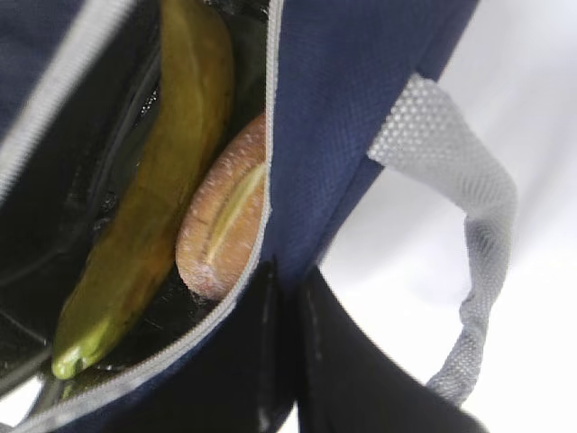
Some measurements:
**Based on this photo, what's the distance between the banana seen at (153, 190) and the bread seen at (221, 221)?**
Roughly 3.9 centimetres

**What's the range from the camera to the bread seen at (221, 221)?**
Roughly 18.3 centimetres

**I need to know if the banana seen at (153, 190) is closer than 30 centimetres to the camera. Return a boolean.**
True

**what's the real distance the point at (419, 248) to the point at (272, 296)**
Roughly 21.4 centimetres

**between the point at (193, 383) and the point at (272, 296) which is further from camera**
The point at (272, 296)

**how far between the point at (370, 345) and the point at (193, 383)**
Roughly 3.1 centimetres

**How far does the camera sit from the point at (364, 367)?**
Roughly 7.2 centimetres

